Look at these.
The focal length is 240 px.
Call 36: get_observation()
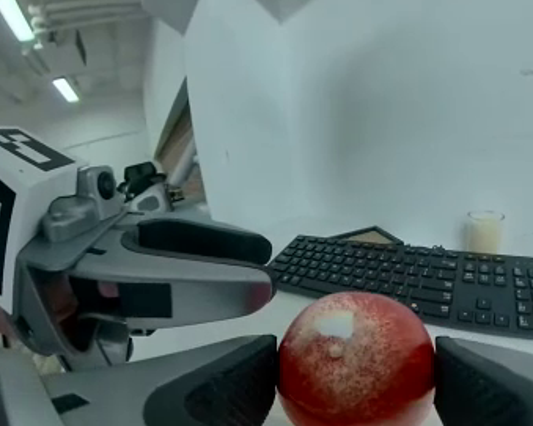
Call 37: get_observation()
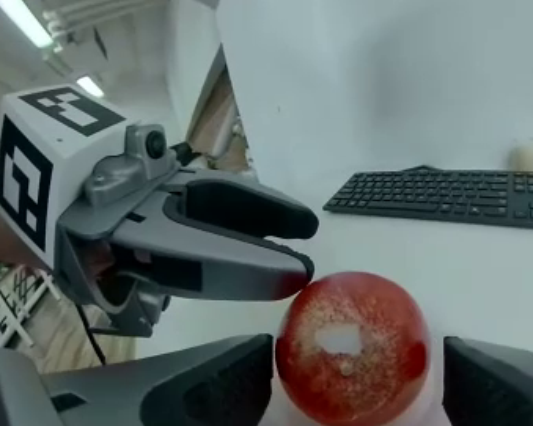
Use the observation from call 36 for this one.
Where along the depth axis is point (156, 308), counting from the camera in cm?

9.7 centimetres

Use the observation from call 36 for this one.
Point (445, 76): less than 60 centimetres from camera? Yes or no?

yes

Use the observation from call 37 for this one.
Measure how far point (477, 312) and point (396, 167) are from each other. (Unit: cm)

50.7 centimetres

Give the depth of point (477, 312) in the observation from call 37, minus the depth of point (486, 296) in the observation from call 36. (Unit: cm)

-4.1 centimetres

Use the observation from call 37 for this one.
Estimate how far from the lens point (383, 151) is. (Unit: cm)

59.3 centimetres

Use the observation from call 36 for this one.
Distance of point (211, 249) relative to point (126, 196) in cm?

158.8 centimetres

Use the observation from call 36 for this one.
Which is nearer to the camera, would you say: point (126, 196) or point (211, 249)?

point (211, 249)

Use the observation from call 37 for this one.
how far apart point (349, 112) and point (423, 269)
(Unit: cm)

59.0 centimetres

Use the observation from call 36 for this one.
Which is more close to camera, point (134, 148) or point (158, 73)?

point (158, 73)

